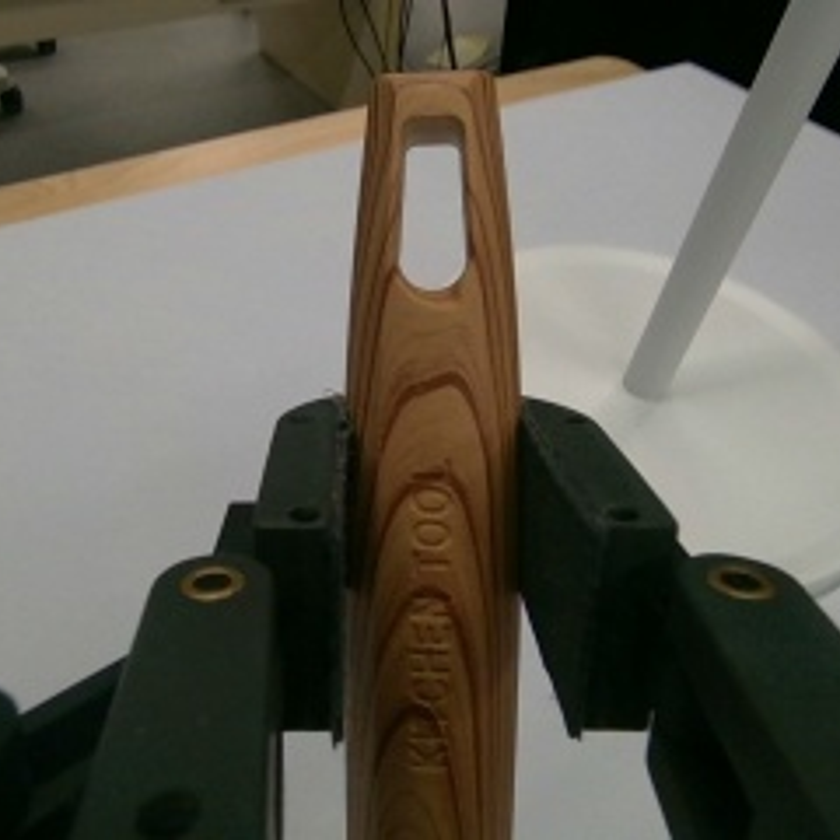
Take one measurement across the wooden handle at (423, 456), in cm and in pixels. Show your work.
Actual size ≈ 1.9 cm
Opposite edges: (357, 456), (511, 457)
Size in the image = √((511 − 357)² + (457 − 456)²) = 154 px
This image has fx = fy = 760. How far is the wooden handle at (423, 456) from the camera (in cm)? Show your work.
Distance = focal length × actual size / size in the image = 760 × 1.9 / 154 = 9.4 cm
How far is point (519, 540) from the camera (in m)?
0.10
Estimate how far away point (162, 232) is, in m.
0.40
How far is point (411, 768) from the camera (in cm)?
9.1
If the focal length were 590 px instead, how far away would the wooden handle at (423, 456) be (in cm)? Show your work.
Distance = focal length × actual size / size in the image = 590 × 1.9 / 154 = 7.3 cm
